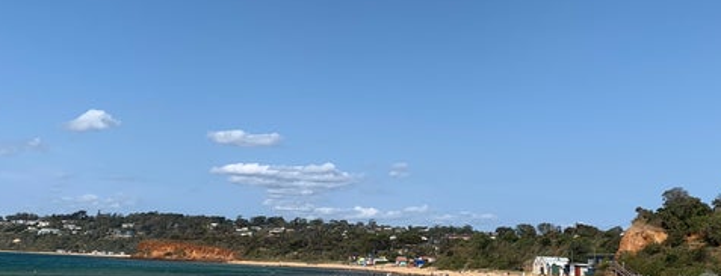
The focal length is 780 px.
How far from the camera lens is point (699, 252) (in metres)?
60.2

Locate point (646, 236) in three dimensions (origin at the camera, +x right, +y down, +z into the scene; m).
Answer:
(26.20, 9.00, 70.75)

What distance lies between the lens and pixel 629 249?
71695 mm

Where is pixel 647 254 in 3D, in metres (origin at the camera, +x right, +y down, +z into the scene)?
(24.87, 10.07, 66.82)

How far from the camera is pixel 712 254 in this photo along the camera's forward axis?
196ft

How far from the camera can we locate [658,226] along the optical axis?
71.7 m

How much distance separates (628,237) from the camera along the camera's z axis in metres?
73.0

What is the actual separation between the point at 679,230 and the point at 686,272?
1053cm

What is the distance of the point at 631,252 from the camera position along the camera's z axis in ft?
227

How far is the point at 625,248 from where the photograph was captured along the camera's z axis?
72330mm

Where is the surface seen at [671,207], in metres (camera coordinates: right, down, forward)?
(29.92, 6.67, 74.00)

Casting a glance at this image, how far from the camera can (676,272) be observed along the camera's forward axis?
59.0 meters

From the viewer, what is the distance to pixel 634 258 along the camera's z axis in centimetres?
6527
